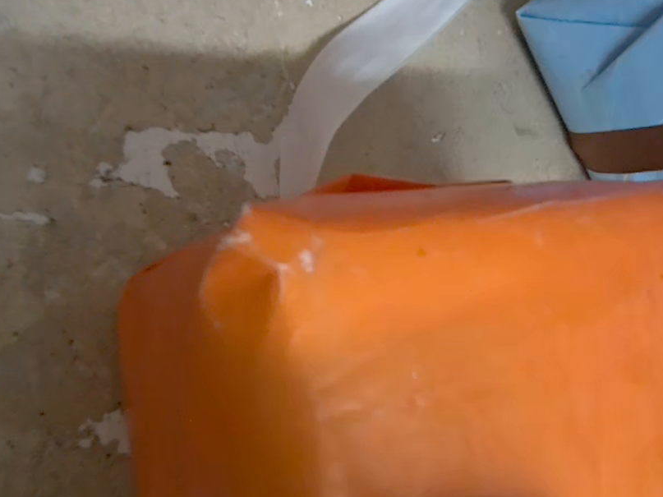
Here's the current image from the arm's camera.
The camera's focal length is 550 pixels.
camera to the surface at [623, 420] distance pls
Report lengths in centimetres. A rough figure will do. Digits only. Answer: 11
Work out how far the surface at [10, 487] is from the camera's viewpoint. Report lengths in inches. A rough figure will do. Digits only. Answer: 4
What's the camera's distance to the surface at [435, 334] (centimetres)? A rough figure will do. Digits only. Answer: 8
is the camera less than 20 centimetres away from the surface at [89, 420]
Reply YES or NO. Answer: YES
